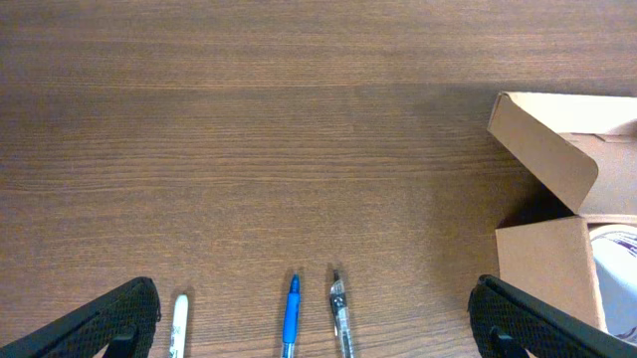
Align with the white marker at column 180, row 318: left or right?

Left, I think.

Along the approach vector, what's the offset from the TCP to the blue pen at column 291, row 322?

The blue pen at column 291, row 322 is 0.125 m ahead.

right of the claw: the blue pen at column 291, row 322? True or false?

false

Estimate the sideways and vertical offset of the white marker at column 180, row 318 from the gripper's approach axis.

It's 0.120 m left and 0.157 m down.

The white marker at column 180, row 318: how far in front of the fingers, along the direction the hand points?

Around 0.125 m to go.

